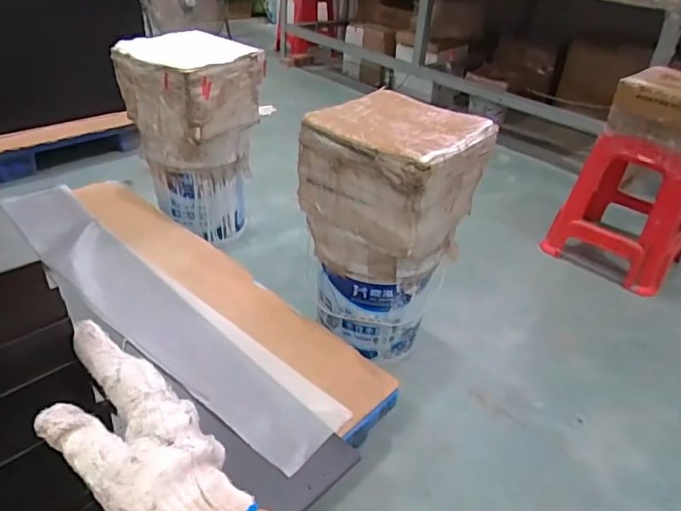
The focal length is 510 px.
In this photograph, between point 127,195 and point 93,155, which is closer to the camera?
point 127,195

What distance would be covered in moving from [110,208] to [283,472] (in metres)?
1.050

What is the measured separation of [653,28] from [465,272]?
4.961ft

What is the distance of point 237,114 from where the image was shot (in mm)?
1511

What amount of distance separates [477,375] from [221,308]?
0.698 metres

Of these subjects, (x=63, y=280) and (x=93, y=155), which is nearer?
(x=63, y=280)

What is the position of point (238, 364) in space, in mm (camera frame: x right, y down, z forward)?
(-205, 219, 1017)

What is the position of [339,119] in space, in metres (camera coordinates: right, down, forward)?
(-0.003, -0.279, 1.037)

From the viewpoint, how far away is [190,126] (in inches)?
55.82

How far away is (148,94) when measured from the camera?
144.9cm

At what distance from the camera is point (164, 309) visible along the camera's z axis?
1146mm

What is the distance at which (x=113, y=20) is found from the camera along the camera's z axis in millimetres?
2157

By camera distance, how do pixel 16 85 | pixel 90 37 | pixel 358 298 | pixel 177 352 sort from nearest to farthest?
pixel 177 352 → pixel 358 298 → pixel 16 85 → pixel 90 37

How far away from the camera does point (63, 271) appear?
1.229 m

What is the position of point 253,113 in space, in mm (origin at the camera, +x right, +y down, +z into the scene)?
(-269, -441, 1567)

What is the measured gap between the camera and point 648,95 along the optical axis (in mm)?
1605

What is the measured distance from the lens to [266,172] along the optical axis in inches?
95.58

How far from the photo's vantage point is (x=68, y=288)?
46.28 inches

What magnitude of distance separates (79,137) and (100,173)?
0.584 ft

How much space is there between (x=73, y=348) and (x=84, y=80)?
7.039ft

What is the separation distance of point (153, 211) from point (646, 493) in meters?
1.465

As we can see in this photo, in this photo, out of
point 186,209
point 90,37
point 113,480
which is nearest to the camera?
point 113,480

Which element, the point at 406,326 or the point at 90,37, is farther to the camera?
the point at 90,37
